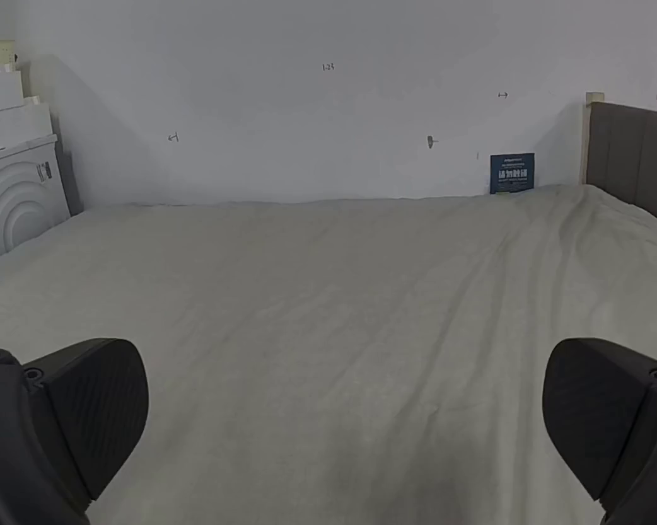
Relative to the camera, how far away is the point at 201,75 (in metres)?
1.14

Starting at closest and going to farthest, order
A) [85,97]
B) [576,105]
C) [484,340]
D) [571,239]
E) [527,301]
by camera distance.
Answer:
[484,340] < [527,301] < [571,239] < [576,105] < [85,97]

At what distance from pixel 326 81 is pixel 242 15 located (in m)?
0.40

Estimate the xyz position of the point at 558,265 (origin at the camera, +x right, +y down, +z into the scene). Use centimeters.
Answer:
(46.2, 2.9, 63.3)

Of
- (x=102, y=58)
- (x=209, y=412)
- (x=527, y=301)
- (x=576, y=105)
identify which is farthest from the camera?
(x=102, y=58)

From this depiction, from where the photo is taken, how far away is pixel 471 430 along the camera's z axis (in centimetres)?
39.5

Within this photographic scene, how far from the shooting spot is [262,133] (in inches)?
47.67

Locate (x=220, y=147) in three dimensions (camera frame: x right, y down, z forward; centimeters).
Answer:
(-40.9, -41.6, 125.5)

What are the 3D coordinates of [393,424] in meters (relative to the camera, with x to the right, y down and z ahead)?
(0.077, 0.207, 0.426)

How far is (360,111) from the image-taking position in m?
1.13

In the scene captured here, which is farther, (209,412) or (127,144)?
(127,144)

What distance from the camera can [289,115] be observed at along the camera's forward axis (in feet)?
3.83

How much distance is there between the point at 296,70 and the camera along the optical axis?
1091mm

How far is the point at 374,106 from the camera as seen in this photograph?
1.12 m

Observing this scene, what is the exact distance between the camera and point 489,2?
2.916ft

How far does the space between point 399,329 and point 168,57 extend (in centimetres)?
125.4

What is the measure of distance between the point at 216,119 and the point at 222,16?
38.7 centimetres

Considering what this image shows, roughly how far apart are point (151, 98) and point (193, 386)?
3.876 ft

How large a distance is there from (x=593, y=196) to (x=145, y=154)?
5.403 ft

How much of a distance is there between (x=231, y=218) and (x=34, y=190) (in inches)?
35.97

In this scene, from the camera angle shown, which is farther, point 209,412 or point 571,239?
point 571,239

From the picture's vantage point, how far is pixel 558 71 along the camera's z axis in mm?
961
